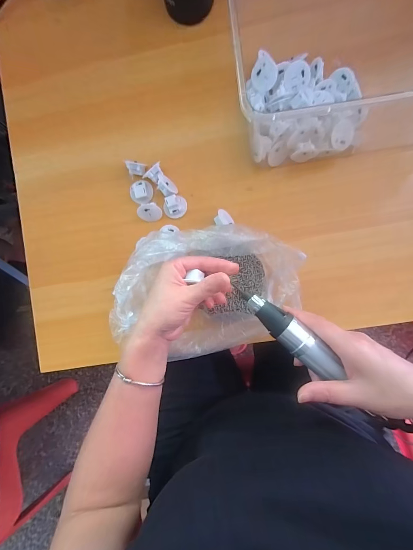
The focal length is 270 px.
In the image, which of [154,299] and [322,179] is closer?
[154,299]

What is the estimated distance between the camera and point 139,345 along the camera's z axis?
0.899 ft

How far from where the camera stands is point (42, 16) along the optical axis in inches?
17.88

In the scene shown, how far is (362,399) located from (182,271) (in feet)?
0.68

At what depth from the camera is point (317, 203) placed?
1.273 ft

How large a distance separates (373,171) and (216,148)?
0.22 m

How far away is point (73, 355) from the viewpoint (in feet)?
1.29

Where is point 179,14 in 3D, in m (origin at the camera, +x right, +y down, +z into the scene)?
(-0.040, -0.378, 0.418)

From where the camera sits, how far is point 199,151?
0.40 meters

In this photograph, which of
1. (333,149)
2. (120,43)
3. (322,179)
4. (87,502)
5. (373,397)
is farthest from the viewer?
(120,43)

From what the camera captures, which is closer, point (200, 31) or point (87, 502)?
point (87, 502)

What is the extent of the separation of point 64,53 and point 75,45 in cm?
2.2

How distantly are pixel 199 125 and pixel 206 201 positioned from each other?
112mm

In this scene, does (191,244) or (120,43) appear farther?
(120,43)

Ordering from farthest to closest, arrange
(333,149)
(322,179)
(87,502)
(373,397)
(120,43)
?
(120,43) → (322,179) → (333,149) → (87,502) → (373,397)

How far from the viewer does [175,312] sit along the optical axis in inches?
10.83

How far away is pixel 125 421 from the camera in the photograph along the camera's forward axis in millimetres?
279

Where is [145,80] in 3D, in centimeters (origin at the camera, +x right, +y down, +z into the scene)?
(-9.3, -29.5, 43.2)

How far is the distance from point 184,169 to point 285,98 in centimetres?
16.0

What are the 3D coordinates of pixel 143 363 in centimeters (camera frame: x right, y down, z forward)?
(-6.7, 9.4, 28.0)

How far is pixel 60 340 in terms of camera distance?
39.2cm

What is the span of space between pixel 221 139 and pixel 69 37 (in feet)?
1.00

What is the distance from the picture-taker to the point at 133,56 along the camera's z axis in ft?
1.45
